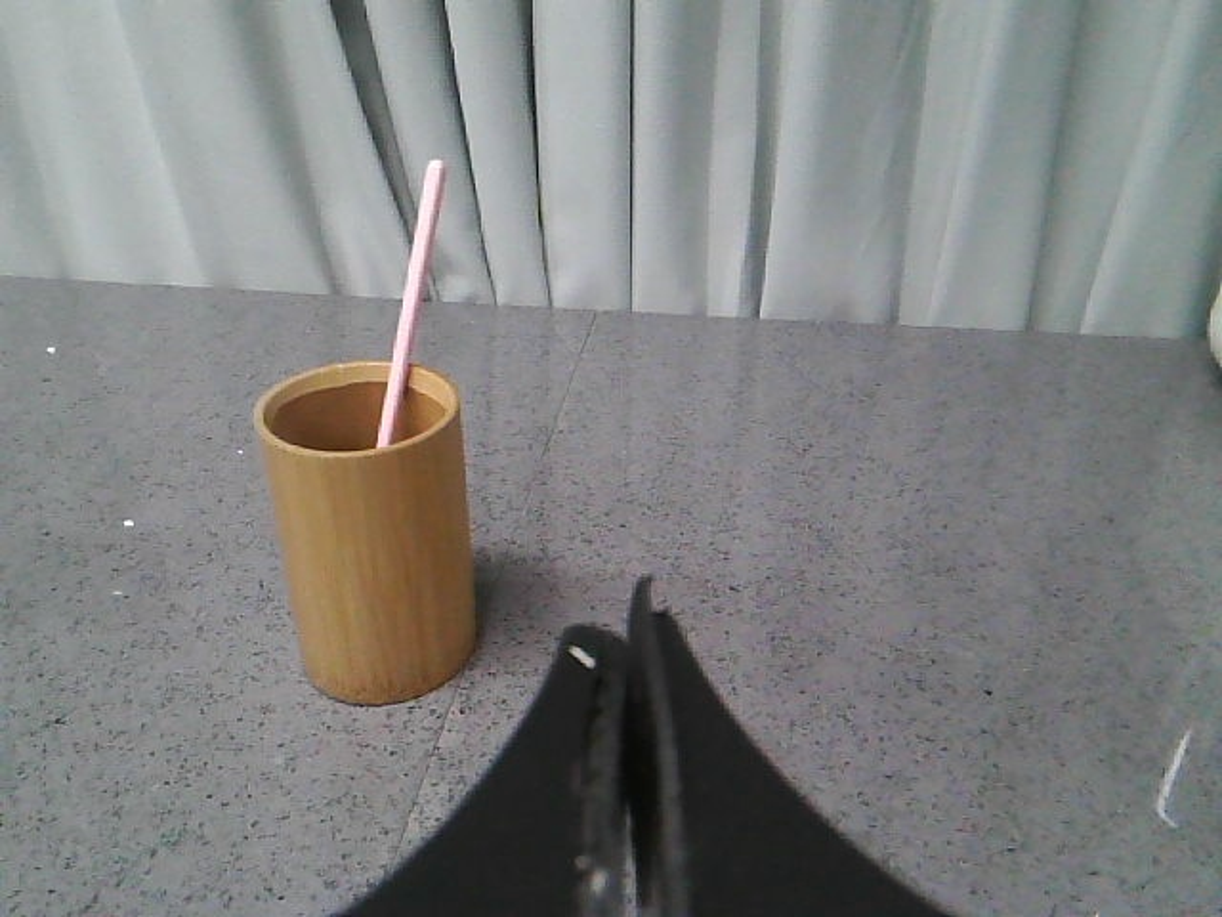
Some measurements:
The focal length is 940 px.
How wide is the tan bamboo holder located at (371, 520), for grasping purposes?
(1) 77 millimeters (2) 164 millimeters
(1)
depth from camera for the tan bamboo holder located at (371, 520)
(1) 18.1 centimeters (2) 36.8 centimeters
(2)
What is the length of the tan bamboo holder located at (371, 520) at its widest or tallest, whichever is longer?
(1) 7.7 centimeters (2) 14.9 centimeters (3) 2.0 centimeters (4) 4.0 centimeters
(2)
